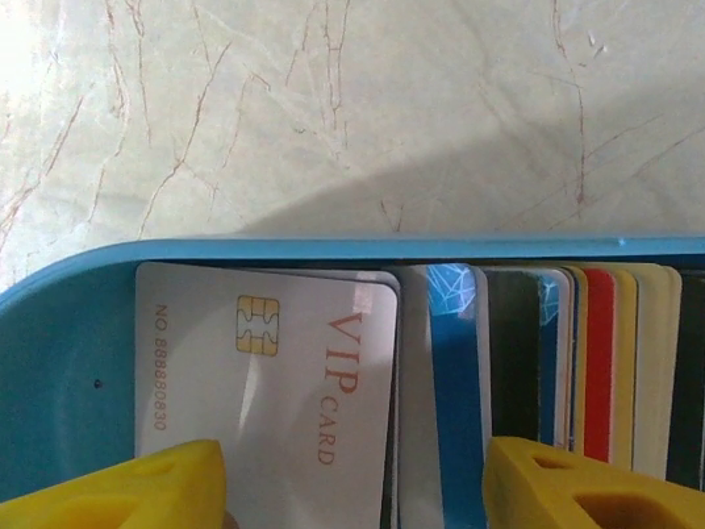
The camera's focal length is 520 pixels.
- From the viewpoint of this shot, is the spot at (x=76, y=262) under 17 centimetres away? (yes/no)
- yes
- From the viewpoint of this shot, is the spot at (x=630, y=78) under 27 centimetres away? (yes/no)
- yes
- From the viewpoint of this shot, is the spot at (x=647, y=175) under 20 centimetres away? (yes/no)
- yes
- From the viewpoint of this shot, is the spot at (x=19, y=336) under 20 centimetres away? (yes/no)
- yes
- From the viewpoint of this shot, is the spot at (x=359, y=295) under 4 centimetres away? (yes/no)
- no
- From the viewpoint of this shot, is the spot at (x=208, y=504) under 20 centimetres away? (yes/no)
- yes
